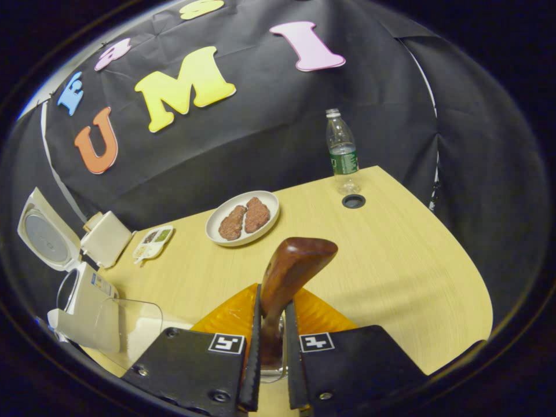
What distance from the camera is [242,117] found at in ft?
1.734

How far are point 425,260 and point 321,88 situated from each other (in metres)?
0.594

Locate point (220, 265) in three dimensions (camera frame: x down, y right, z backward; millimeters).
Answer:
(131, -115, -351)

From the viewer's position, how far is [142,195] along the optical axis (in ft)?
2.081

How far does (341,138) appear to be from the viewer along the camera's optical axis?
1.139ft

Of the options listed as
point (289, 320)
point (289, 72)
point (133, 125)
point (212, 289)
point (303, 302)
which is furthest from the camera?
point (133, 125)

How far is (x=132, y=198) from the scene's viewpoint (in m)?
0.637

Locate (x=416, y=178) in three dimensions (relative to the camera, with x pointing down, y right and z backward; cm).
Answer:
(-14.8, 58.6, -62.1)

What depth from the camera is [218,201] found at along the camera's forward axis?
0.672 meters

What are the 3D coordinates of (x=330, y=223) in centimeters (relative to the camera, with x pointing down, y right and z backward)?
(3.4, 10.3, -35.6)

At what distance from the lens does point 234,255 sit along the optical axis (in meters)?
0.364

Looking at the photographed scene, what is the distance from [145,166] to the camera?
582 millimetres

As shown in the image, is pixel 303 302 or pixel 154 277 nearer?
pixel 303 302

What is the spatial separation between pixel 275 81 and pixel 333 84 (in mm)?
187

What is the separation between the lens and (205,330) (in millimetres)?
72

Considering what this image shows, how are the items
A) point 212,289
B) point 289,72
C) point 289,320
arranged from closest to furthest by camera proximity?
point 289,320 → point 212,289 → point 289,72

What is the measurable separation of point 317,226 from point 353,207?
0.298ft

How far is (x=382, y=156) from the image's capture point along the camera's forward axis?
584mm

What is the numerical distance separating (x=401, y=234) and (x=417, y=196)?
0.588 m

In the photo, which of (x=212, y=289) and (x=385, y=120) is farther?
(x=385, y=120)

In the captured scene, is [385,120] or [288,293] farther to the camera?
[385,120]

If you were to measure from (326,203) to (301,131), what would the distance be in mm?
303

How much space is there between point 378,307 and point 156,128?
824 mm
